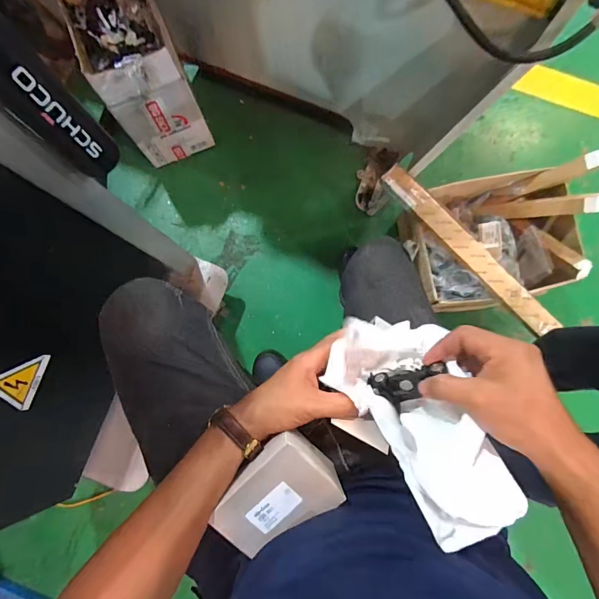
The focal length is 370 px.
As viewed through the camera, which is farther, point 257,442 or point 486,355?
point 257,442

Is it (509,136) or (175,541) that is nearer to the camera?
(175,541)

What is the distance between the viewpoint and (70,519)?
1.282 meters

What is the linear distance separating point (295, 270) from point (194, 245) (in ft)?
1.129

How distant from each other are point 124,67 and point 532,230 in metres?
1.110

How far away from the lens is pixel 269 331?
3.774ft

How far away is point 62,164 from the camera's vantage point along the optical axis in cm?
57.2

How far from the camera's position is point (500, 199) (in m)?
1.075

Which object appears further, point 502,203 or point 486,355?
point 502,203

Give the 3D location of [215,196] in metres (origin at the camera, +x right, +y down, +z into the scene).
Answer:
(-0.266, -0.323, 1.231)

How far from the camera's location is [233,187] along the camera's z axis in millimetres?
1241

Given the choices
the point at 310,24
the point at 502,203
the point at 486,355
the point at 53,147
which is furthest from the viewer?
the point at 502,203

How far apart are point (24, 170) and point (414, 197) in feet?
2.649

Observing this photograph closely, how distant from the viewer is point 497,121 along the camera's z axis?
1.282 metres

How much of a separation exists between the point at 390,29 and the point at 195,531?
3.431 ft

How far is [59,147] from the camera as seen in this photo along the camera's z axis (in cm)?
56.2

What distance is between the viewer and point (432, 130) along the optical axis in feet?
3.520

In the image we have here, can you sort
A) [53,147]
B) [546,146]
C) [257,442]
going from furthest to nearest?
[546,146] → [53,147] → [257,442]

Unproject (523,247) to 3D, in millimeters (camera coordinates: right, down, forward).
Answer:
(649, -145, 1080)

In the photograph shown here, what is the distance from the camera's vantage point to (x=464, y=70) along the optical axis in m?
0.878

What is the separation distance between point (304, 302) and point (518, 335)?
0.665 meters

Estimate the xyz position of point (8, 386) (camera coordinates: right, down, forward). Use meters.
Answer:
(-0.461, 0.141, 0.596)

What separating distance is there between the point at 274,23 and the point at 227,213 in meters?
0.506
